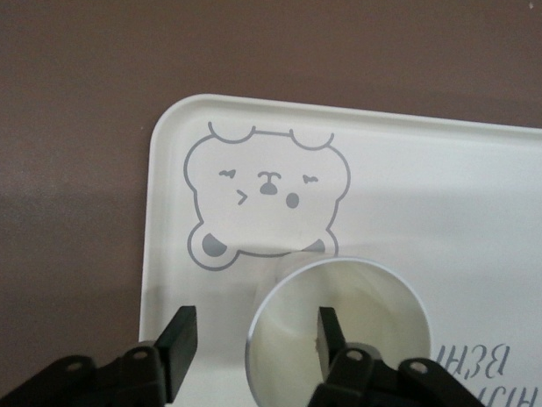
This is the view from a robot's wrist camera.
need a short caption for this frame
A black gripper reaches around a white cup on a tray printed with a cartoon animal.

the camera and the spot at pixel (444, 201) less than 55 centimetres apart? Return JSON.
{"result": true}

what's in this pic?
Two black gripper fingers are at a white cup that sits on a white tray with an upside-down cartoon animal face and grey lettering, on a brown surface.

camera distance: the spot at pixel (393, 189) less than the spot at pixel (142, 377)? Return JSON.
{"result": false}

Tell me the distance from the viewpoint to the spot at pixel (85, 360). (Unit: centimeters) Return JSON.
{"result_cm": 11.1}

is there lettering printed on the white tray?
Yes, in grey.

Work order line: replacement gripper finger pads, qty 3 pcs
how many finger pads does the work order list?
The work order lists 3 pcs.

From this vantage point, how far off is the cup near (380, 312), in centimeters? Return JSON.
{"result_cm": 18.7}

